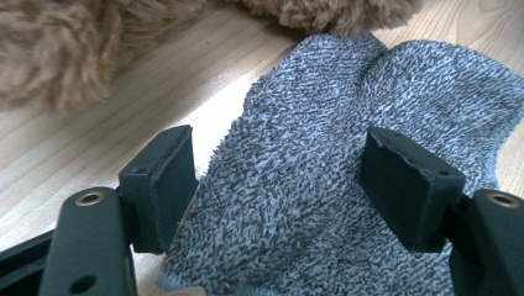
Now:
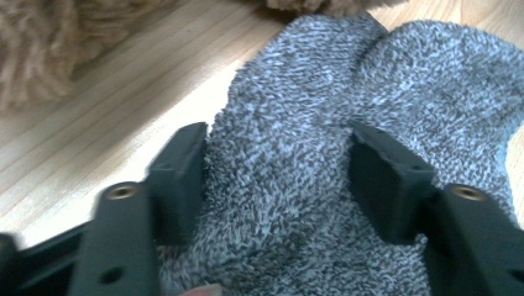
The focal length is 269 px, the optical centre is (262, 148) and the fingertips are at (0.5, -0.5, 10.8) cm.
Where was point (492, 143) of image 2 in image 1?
[483, 152]
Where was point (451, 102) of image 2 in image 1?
[445, 114]
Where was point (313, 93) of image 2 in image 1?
[322, 104]
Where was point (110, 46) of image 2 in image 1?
[140, 55]
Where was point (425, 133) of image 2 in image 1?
[422, 141]
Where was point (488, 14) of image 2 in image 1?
[482, 34]
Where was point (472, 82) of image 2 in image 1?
[464, 95]
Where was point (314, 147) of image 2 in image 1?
[317, 154]
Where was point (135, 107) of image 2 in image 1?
[159, 110]
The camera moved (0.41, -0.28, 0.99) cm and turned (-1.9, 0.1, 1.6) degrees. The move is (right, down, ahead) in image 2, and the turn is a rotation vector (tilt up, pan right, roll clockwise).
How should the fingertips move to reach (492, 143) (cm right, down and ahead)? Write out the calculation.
In image 1: (483, 152)
Lens distortion: small
With the camera's turn undone = (483, 152) rotated by (1.9, -0.1, -1.6) degrees = (482, 137)
Parallax in x = 482 - 492 = -10 px
Pixels from centre = 482 - 262 = 220 px
Depth = (focal length * move right - pixels from centre * move ahead) / parallax = (269 * 0.41 - 220 * 0.99) / (-10) = (110.29 - 217.8) / (-10) = -107.51 / (-10) = 10.8 cm
Right of the camera: about 9.4 cm
Down from the camera: about -0.2 cm
Offset = (right, down, depth) - fingertips = (9.4, -0.2, 10.8) - (0.5, -0.5, 10.8) = (8.9, 0.3, 0.0) cm
Would the fingertips close on that exact spot? no
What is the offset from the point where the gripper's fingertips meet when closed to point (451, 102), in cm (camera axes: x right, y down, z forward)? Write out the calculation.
In image 1: (445, 114)
Lens distortion: small
With the camera's turn undone = (445, 114) rotated by (1.9, -0.1, -1.6) degrees = (444, 100)
Parallax in x = 444 - 451 = -7 px, too small to triangulate
Depth by eye: about 10.6 cm
Right of the camera = (x - centre x) * depth / focal length = (451 - 262) * 10.6 / 269 = 7.4 cm
Down from the camera = (y - centre y) * depth / focal length = (102 - 148) * 10.6 / 269 = -1.8 cm
Offset = (right, down, depth) - fingertips = (7.4, -1.8, 10.6) - (0.5, -0.5, 10.8) = (6.9, -1.3, -0.2) cm
Would the fingertips close on that exact spot? no
